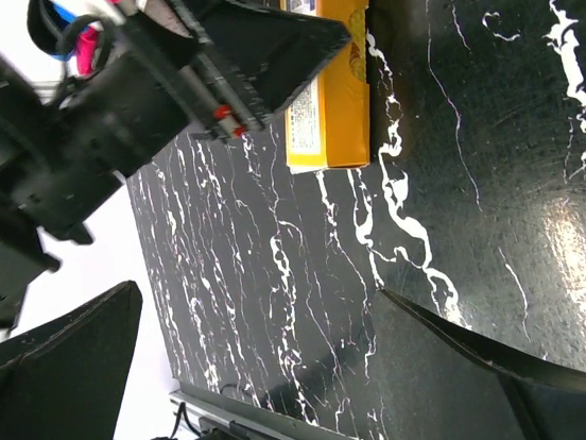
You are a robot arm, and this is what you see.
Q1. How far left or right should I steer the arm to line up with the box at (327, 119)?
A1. 4.9 cm right

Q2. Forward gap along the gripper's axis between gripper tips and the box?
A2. 15.7 cm

